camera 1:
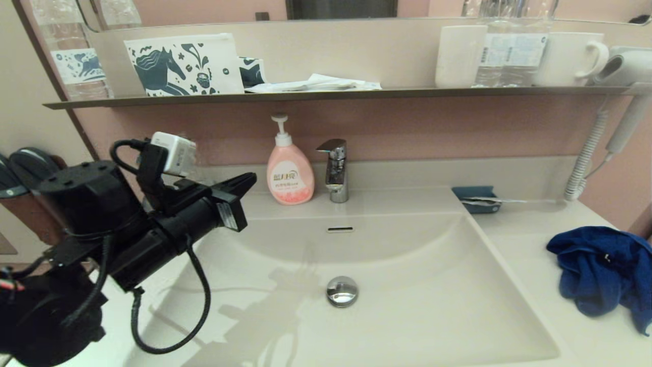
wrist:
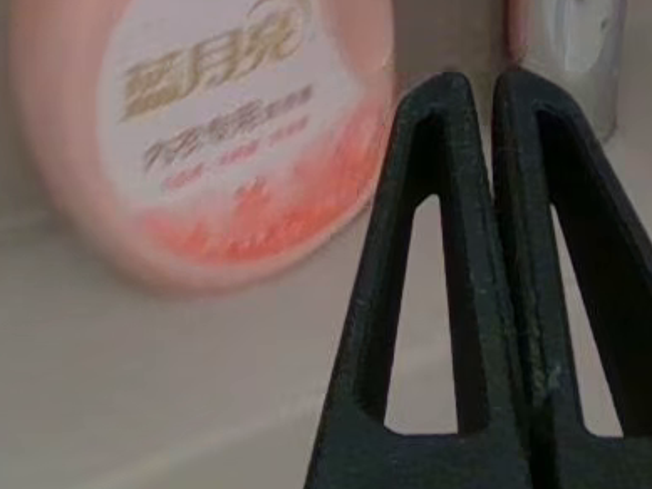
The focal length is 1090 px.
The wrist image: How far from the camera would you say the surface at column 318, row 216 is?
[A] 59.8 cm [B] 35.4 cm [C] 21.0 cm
[B]
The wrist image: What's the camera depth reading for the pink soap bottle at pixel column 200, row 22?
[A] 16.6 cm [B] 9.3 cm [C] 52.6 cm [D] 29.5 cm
[D]
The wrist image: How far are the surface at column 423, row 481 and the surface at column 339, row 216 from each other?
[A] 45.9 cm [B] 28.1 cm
[B]
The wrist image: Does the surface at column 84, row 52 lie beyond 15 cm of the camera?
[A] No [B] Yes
[B]
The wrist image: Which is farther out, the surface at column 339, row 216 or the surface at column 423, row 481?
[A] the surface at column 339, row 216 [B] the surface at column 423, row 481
[A]
